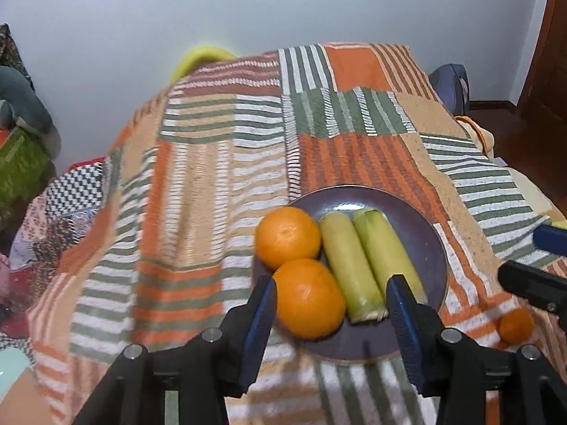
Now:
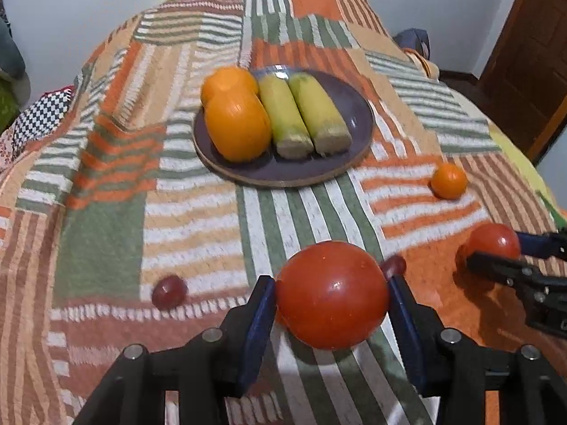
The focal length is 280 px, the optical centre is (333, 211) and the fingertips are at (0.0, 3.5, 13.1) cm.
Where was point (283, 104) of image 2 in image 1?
[353, 265]
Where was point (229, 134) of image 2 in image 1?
[302, 317]
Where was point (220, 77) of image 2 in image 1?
[277, 226]
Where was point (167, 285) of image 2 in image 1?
out of view
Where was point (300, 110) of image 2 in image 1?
[373, 271]
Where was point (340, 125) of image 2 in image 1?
[418, 294]
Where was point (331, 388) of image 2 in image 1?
out of view
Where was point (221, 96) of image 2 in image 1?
[286, 268]
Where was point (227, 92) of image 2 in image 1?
[292, 260]
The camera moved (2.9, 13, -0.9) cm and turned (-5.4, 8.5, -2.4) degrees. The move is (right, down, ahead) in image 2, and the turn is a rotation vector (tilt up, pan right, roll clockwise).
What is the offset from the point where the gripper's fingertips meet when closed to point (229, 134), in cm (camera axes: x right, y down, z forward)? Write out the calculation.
Match in image 1: (302, 317)
Lens distortion: too large to triangulate
Depth by eye ≈ 20.9 cm
Right of the camera ≈ -8.4 cm
Down from the camera ≈ -6.2 cm
Offset = (right, down, depth) − fingertips = (-8.4, -6.2, 20.9) − (0.0, 3.5, 13.1) = (-8.4, -9.7, 7.8) cm
Would the fingertips close on that exact spot? no
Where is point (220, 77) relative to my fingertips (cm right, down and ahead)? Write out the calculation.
Match in image 1: (277, 226)
Lens distortion: too large to triangulate
Depth by eye ≈ 24.7 cm
Right of the camera ≈ -11.6 cm
Down from the camera ≈ -13.7 cm
Offset = (right, down, depth) − fingertips = (-11.6, -13.7, 24.7) − (0.0, 3.5, 13.1) = (-11.6, -17.2, 11.6) cm
Would the fingertips close on that exact spot? no
